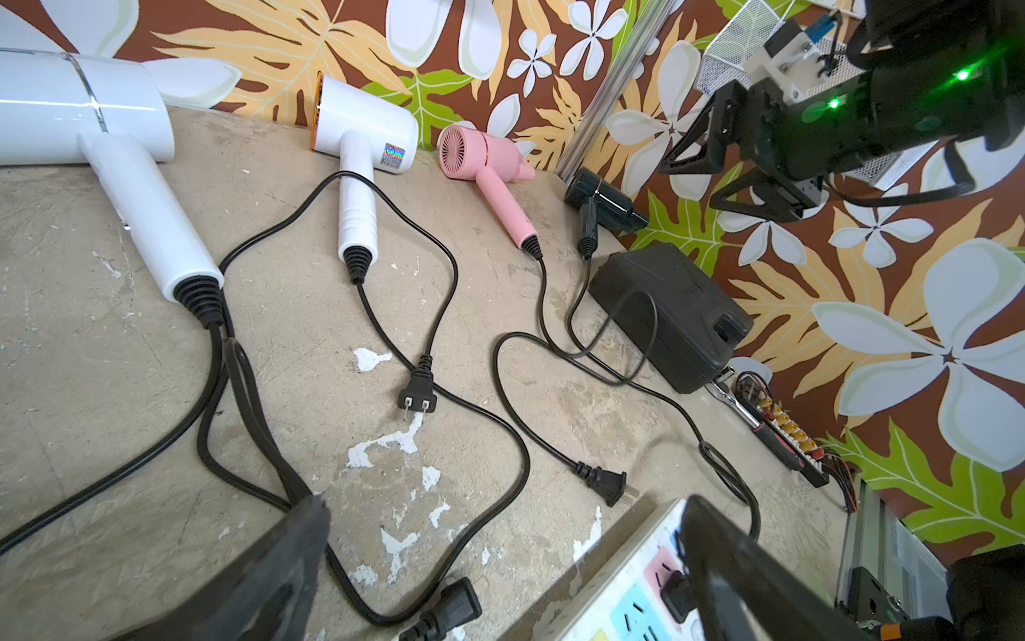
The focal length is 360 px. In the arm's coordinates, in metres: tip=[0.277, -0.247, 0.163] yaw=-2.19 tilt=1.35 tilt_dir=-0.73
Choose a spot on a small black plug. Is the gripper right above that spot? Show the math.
Small black plug: pixel (418, 399)
Spot straight below the gripper: (379, 633)
Error right in the image ~ -0.008 m, ignoring height (the point only appears right of the landing spot because of the viewpoint)
Error up in the image ~ 0.123 m
Image right, in the arm's axes = (cos(yaw), sin(yaw)) = (cos(-2.19), sin(-2.19)) = (-0.580, -0.814)
Image up, in the arm's axes = (-sin(yaw), cos(yaw)) = (0.814, -0.580)
Move = error right * image right + error up * image up = -0.008 * (-0.580, -0.814) + 0.123 * (0.814, -0.580) = (0.105, -0.065) m
Goal = tip + move = (0.277, -0.247) + (0.105, -0.065) = (0.382, -0.312) m
Distance to move = sqrt(0.105**2 + (-0.065)**2) = 0.123 m
Lined up (within 0.02 m)? 0.123 >= 0.02, so no
